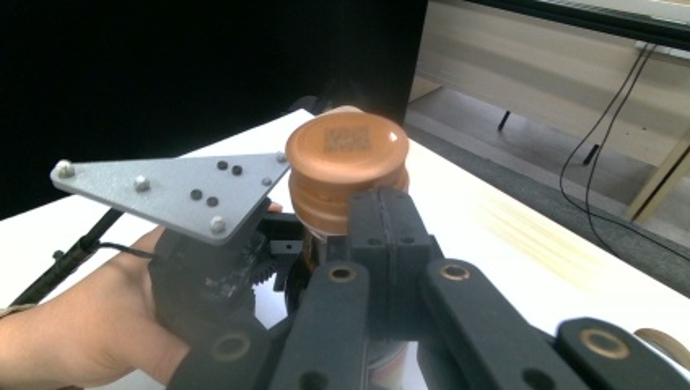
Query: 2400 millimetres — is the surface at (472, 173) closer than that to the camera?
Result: Yes.
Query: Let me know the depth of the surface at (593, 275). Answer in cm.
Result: 38.2 centimetres.
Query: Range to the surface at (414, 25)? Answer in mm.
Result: 1325 millimetres.
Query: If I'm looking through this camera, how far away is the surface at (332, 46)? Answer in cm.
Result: 139.6 centimetres.
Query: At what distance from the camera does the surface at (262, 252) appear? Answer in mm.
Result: 193 millimetres.
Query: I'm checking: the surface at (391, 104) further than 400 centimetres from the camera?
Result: No.
